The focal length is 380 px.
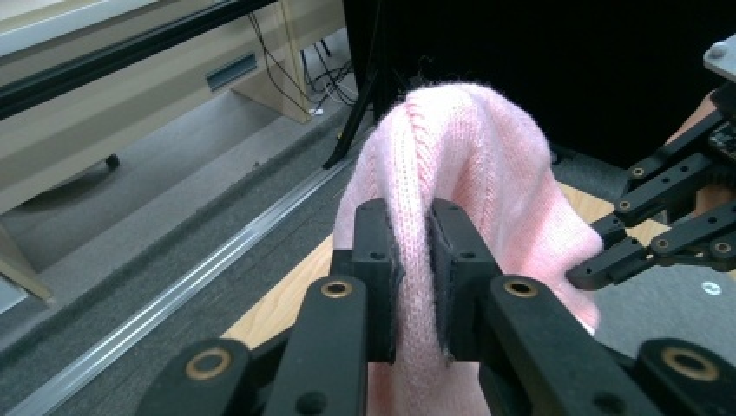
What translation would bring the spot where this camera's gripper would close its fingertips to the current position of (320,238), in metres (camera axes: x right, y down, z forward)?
(-0.171, 0.101, 1.187)

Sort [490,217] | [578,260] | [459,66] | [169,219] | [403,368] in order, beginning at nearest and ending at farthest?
[403,368]
[490,217]
[578,260]
[169,219]
[459,66]

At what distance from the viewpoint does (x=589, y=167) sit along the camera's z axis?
1397mm

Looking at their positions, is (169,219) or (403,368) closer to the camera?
(403,368)

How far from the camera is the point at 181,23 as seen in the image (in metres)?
0.82

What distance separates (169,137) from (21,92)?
1081 mm

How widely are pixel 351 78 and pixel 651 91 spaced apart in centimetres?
129.8

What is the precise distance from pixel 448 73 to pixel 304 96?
2.066 ft

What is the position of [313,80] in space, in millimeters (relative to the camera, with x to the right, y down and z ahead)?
(-279, -662, 1958)

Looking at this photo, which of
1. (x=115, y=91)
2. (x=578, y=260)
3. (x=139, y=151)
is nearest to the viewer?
(x=578, y=260)

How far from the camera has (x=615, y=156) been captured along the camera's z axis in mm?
1334

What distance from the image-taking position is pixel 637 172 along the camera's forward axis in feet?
0.71

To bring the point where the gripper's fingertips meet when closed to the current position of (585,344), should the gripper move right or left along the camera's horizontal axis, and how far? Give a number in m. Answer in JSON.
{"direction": "right", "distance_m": 0.021}

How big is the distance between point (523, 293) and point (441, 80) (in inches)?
65.74

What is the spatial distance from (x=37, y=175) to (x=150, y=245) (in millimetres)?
380

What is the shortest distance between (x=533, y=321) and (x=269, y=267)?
123.2cm

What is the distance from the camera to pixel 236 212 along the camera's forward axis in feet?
4.51

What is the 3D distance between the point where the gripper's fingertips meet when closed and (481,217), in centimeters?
3.2

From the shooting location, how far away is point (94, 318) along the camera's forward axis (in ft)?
3.69

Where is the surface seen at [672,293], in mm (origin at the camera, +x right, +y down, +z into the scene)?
(374, 106, 455)

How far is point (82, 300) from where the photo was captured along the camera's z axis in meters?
1.17

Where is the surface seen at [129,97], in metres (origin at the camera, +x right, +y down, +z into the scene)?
(-0.711, -0.328, 1.116)

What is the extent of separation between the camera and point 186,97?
1.26 m

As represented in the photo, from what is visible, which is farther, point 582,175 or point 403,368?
point 582,175

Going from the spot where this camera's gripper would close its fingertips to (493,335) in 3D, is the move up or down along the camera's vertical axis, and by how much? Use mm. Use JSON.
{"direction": "down", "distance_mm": 17}

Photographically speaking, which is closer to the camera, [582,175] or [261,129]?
[582,175]

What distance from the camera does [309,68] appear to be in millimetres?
2048
